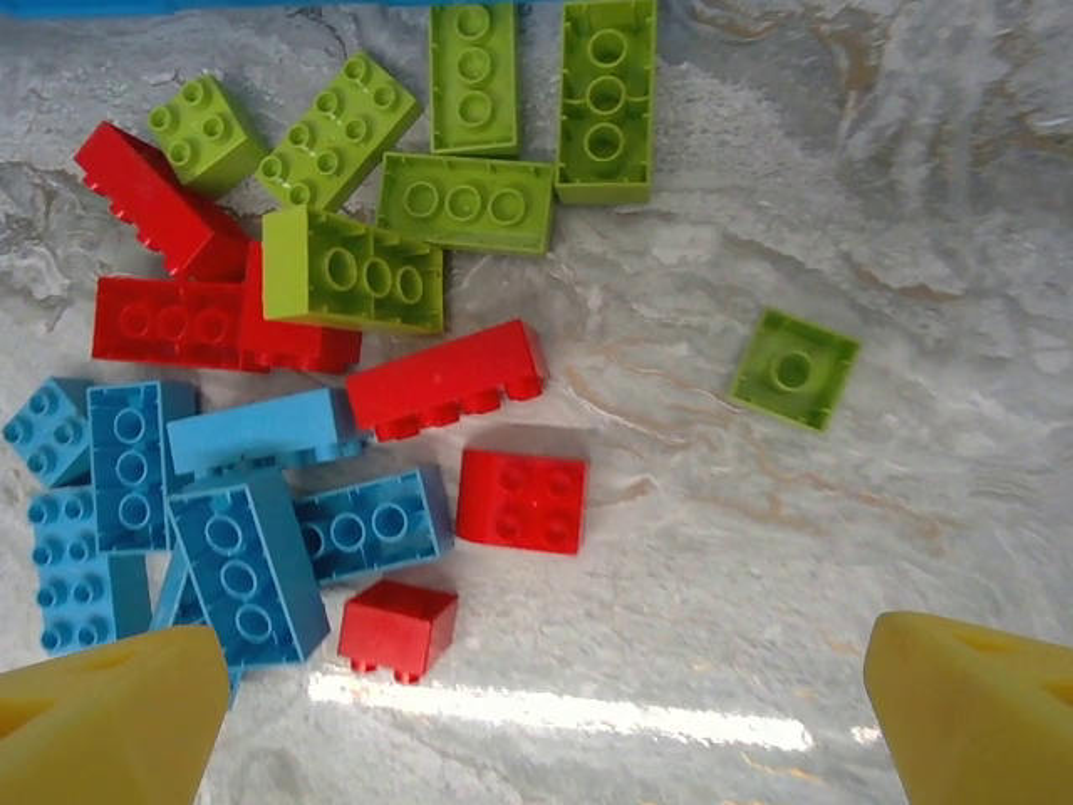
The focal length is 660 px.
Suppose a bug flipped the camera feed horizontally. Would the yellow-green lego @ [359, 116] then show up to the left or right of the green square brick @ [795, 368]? right
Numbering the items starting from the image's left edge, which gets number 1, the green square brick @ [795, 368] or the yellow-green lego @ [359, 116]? the yellow-green lego
